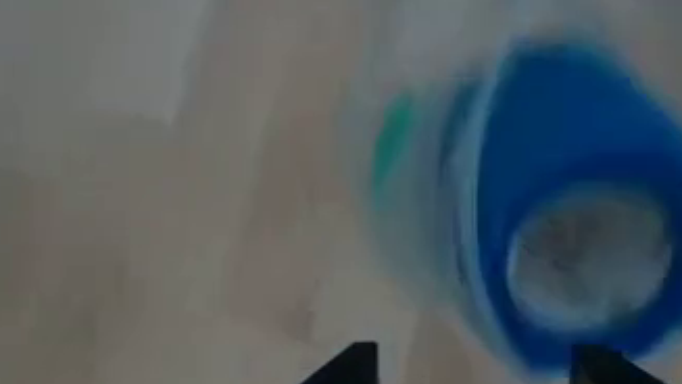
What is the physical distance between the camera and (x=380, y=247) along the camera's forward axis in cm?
28.6

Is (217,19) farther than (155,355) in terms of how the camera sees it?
Yes

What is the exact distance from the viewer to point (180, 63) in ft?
1.060

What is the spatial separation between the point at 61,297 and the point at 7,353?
0.109 feet

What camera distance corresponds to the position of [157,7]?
333 millimetres

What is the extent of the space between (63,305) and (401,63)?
0.182m

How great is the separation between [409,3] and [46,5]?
0.172m

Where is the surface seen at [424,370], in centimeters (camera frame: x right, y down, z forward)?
(3.4, 7.3, 27.0)

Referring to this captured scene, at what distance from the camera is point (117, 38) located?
1.088ft

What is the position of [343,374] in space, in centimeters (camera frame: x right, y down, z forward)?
(0.0, 2.5, 8.9)

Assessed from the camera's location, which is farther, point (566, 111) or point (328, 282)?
point (328, 282)

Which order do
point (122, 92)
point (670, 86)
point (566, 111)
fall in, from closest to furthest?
point (566, 111)
point (670, 86)
point (122, 92)

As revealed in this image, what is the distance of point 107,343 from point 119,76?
0.399 ft

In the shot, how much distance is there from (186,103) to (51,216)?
0.078 metres

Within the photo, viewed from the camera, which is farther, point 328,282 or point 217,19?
point 217,19

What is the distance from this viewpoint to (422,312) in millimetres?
277

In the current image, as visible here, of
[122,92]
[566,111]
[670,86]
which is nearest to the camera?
[566,111]

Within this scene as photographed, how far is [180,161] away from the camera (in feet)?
1.020

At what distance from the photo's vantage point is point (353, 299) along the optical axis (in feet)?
0.927

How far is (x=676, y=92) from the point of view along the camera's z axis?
0.927 ft

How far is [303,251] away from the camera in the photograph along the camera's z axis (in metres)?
0.291

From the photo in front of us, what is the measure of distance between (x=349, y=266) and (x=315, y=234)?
20 mm

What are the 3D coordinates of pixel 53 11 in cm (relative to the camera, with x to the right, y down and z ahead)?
(-13.5, -8.4, 34.1)
